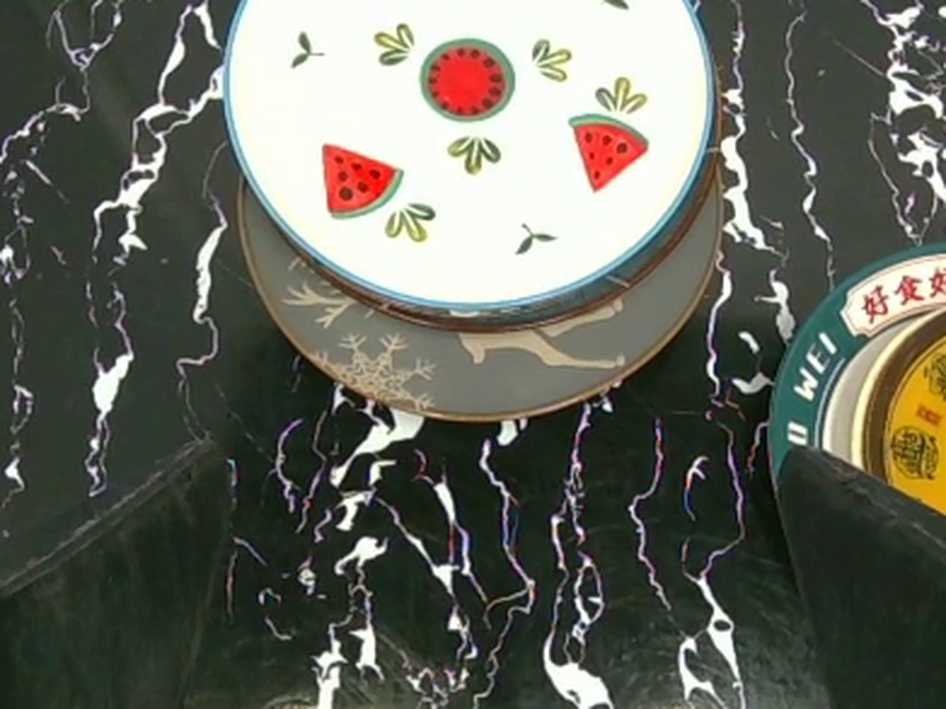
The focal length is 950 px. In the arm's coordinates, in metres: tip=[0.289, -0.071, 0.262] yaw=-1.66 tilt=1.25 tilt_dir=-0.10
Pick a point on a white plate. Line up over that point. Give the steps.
White plate: pixel (489, 221)
Going straight down, the gripper lands at: (493, 631)
Error right in the image ~ -0.006 m
Error up in the image ~ 0.160 m
Image right, in the arm's axes = (cos(yaw), sin(yaw)) = (cos(-1.66), sin(-1.66)) = (-0.089, -0.996)
Image up, in the arm's axes = (-sin(yaw), cos(yaw)) = (0.996, -0.089)
Move = error right * image right + error up * image up = -0.006 * (-0.089, -0.996) + 0.160 * (0.996, -0.089) = (0.160, -0.008) m
Goal = tip + move = (0.289, -0.071) + (0.160, -0.008) = (0.449, -0.079) m
Length of the move = sqrt(0.160**2 + (-0.008)**2) = 0.160 m
Lined up already (within 0.02 m)? 0.160 >= 0.02, so no
